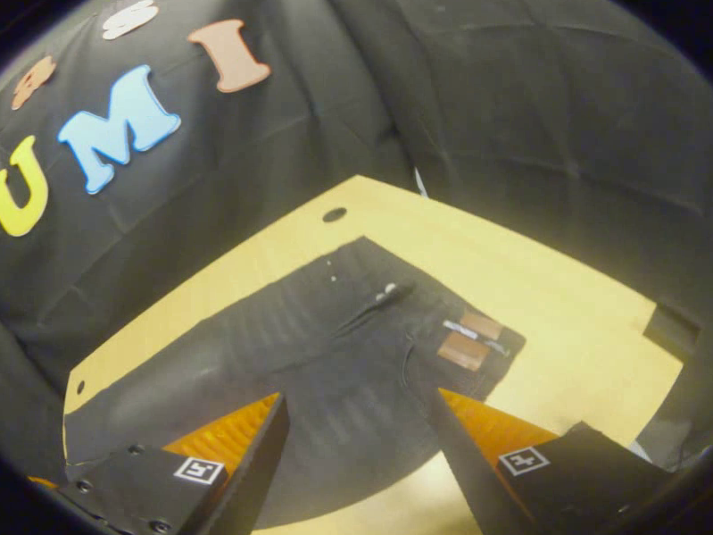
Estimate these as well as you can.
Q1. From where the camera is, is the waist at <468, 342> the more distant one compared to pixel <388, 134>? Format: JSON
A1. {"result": false}

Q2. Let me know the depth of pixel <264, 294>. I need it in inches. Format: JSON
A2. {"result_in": 18.4}

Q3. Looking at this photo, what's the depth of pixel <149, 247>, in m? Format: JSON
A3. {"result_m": 0.696}

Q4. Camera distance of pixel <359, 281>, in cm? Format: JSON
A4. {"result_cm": 39.6}

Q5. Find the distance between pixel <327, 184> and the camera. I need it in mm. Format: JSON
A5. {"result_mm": 849}

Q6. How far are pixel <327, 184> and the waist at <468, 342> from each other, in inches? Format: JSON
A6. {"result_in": 28.7}

